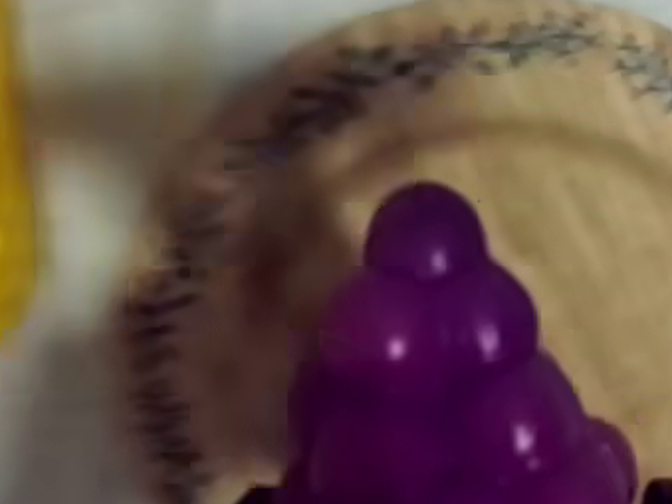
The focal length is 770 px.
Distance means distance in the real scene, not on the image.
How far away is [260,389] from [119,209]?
101 mm

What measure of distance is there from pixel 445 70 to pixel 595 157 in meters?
0.075

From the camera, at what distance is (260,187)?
32.4cm

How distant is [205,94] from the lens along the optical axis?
0.324m

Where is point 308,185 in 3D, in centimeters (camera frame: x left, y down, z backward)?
(1.2, -2.8, -32.2)

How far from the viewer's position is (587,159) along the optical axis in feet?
1.030

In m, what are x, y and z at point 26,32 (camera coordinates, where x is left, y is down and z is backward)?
(0.147, -0.101, -0.329)

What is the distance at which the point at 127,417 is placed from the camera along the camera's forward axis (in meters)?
0.338

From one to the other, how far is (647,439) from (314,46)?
8.85 inches

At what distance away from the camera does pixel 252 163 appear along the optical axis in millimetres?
324

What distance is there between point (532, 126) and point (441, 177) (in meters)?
0.045

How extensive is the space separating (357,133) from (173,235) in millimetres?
90

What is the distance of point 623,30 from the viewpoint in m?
0.309

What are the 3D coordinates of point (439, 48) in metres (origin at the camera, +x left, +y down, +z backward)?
(-0.042, -0.086, -0.316)

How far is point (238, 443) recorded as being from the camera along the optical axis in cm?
33.3

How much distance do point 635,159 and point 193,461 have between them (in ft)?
0.777

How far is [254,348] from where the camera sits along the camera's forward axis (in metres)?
0.329

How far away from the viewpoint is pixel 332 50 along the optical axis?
1.043 ft
